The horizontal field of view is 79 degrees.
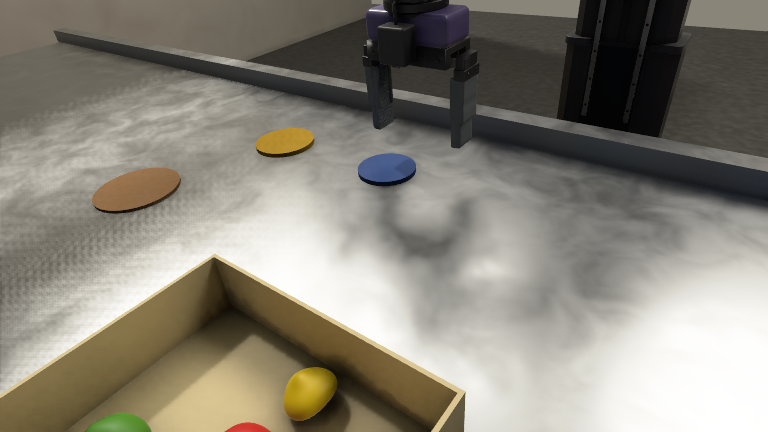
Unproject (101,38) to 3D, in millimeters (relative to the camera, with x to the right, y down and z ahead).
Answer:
(-696, -438, 1160)

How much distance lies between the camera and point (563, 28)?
4188mm

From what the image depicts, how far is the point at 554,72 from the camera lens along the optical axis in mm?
3273

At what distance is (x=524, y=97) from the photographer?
115.80 inches

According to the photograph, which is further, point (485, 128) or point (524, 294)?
point (485, 128)

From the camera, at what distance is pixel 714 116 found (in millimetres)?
2525

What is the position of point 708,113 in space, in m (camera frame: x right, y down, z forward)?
(1.766, -0.558, 2.560)

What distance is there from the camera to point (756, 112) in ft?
8.288

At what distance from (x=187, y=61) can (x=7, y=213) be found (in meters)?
0.519

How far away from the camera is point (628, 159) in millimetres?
522

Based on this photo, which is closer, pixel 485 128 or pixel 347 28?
pixel 485 128

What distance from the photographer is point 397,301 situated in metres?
0.386

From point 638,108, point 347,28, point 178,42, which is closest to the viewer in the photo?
point 638,108

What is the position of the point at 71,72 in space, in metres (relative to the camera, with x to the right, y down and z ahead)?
(-0.688, -0.316, 1.036)

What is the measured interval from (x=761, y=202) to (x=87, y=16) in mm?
3677

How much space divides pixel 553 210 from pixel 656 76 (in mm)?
688

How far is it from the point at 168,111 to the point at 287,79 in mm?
206

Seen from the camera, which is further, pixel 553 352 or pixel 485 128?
pixel 485 128

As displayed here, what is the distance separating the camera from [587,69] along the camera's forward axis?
104.1 cm

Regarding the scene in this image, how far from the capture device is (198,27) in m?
3.659

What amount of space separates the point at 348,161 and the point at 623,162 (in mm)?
320

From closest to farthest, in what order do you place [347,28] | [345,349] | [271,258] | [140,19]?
[345,349]
[271,258]
[140,19]
[347,28]

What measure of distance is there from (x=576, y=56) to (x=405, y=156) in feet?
2.204
